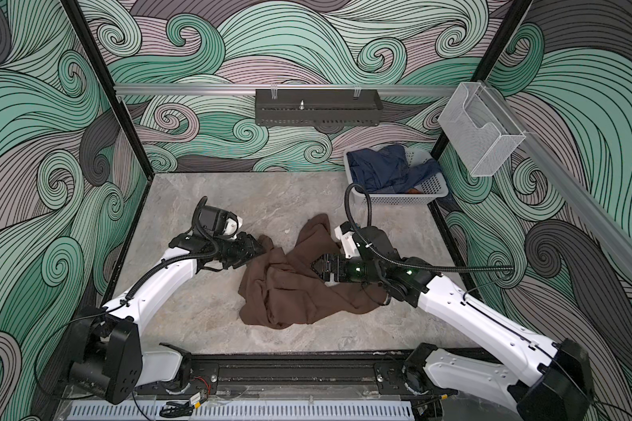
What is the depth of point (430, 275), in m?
0.54
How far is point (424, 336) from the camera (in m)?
0.82
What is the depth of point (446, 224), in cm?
114.3
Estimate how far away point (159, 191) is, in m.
1.18
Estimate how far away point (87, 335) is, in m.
0.41
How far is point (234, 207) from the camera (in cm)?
113.5
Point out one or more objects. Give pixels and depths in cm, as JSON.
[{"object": "white slotted cable duct", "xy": [194, 410], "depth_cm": 70.6}, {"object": "white plastic laundry basket", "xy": [380, 174], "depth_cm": 113.8}, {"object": "blue denim trousers", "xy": [386, 169], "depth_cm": 114.9}]
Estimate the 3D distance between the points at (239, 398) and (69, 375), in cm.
44.1
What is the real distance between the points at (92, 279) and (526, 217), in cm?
127.1
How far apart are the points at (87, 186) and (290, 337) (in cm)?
75.0
